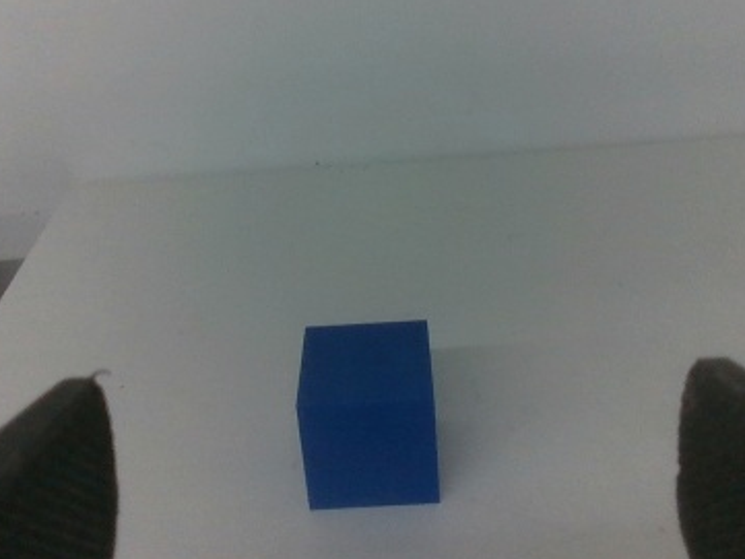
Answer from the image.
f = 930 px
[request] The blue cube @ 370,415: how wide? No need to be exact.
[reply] about 5 centimetres
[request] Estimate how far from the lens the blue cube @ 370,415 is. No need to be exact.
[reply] about 34 centimetres
